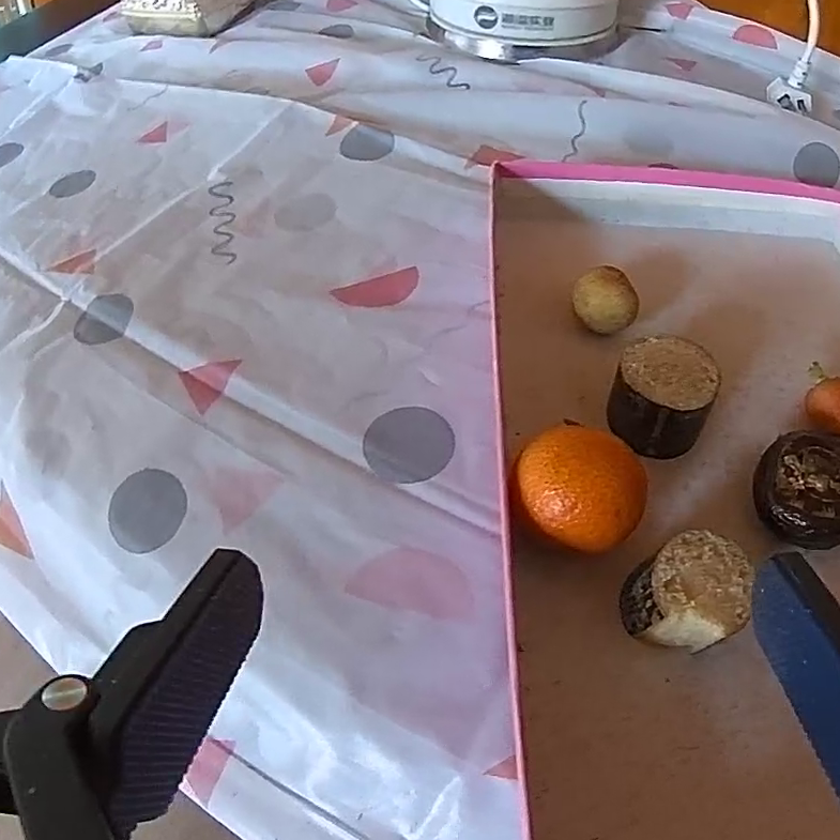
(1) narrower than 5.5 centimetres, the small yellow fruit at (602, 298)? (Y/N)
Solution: Y
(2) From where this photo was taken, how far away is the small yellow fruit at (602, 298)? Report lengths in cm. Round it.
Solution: 24 centimetres from the camera.
